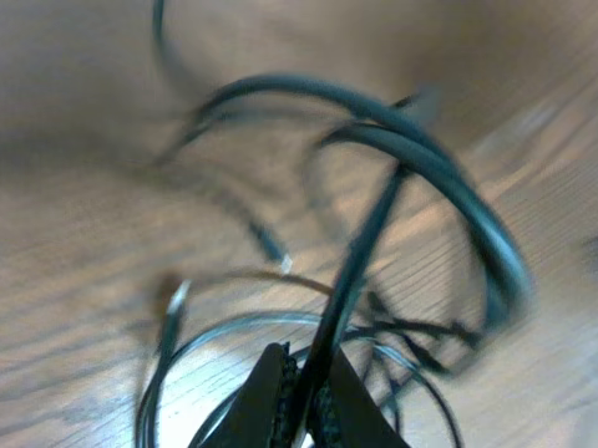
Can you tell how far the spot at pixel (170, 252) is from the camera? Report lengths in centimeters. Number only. 22.1
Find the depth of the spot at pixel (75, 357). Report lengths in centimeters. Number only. 20.0
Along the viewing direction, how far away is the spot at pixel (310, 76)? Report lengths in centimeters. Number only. 26.1
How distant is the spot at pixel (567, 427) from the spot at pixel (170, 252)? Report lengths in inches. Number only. 12.7
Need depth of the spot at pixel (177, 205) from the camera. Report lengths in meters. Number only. 0.225
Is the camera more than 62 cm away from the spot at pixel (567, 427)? no
